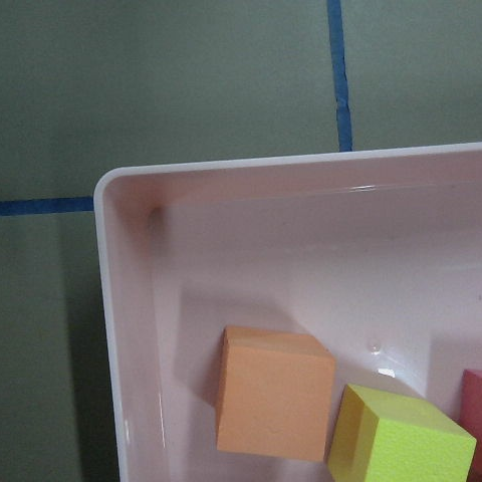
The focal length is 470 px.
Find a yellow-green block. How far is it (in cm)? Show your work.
Pixel: (392, 437)
Opposite edges: (336, 431), (471, 460)
Size in the image = sqrt((471 - 336)**2 + (460 - 431)**2) = 138 px
Actual size ~ 8.5 cm
Depth = focal length * actual size / size in the image = 470 * 8.5 / 138 = 28.9 cm
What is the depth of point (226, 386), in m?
0.269
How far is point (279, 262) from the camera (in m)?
0.330
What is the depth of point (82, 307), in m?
0.325
